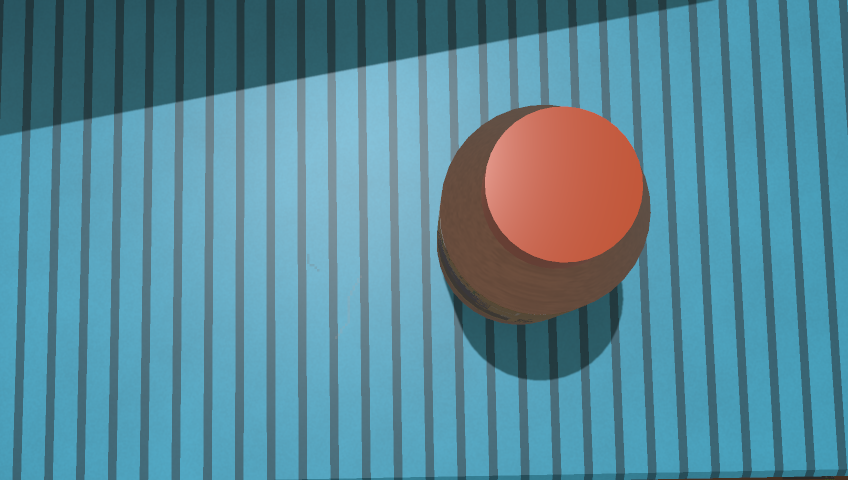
<question>Who's farther from the camera here, the point at (x=549, y=14) or the point at (x=574, y=266)?</question>
<answer>The point at (x=549, y=14).</answer>
<question>Give me the range from the camera to the point at (x=467, y=172).</question>
<answer>220mm.</answer>
<question>Estimate the distance between the camera and the point at (x=543, y=148).</question>
<answer>199mm.</answer>
<question>Give the range difference of the point at (x=801, y=372) relative to the point at (x=518, y=205).</question>
<answer>94mm.</answer>
<question>From this vantage point, how far off is the bottle at (x=541, y=214)?</question>
<answer>198mm.</answer>
<question>How far away does the point at (x=529, y=122) sit from the point where this was shot?</question>
<answer>200mm.</answer>
<question>how far away is the point at (x=801, y=372) from the bottle at (x=541, y=214)</question>
<answer>132mm.</answer>
